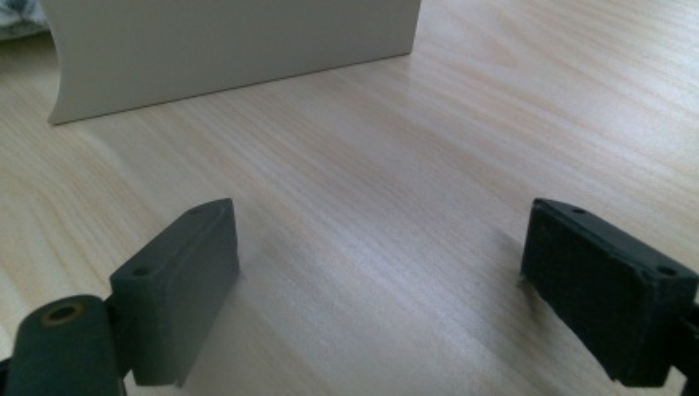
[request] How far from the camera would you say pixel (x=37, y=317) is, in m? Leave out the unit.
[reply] 0.054
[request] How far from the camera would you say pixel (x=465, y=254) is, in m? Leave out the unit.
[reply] 0.111
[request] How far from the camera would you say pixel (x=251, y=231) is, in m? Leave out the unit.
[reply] 0.114
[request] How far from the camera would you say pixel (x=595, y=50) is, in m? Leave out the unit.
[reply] 0.159
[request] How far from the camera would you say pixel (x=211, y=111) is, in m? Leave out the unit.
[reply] 0.139
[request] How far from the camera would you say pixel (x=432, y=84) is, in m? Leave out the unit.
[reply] 0.147
